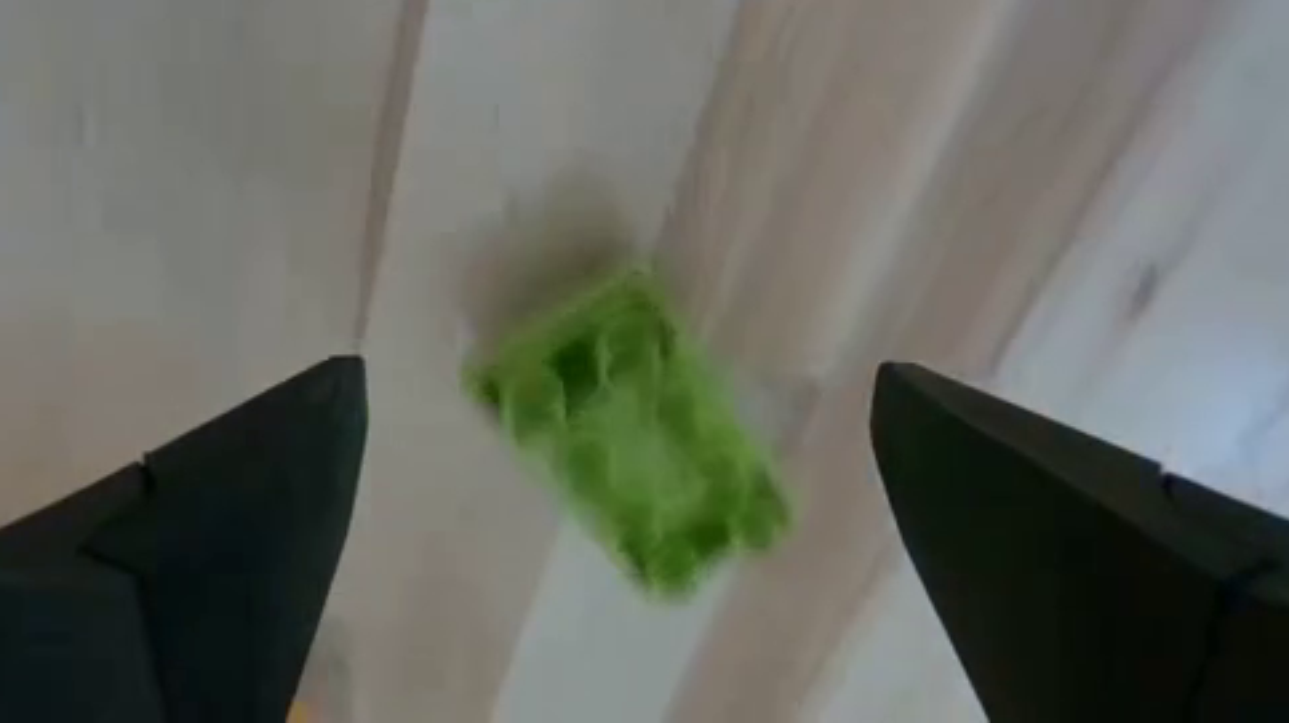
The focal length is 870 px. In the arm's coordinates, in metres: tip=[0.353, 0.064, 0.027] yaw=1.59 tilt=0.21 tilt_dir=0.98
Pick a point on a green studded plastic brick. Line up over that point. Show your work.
Green studded plastic brick: at (599, 388)
Going straight down, the gripper lands at: (563, 256)
Offset right in the picture ≈ 0.003 m
Offset up in the picture ≈ -0.013 m
Picture right, in the arm's axes = (cos(yaw), sin(yaw)) = (cos(1.59), sin(1.59)) = (-0.019, 1.000)
Picture up, in the arm's axes = (-sin(yaw), cos(yaw)) = (-1.000, -0.019)
Move = offset right × picture right + offset up × picture up = 0.003 × (-0.019, 1.000) + (-0.013) × (-1.000, -0.019) = (0.013, 0.003) m
Goal = tip + move = (0.353, 0.064) + (0.013, 0.003) = (0.366, 0.067) m
Length of the move = √(0.013² + 0.003²) = 0.013 m
Lined up to begin with (within 0.02 m)? 0.013 < 0.02, so yes
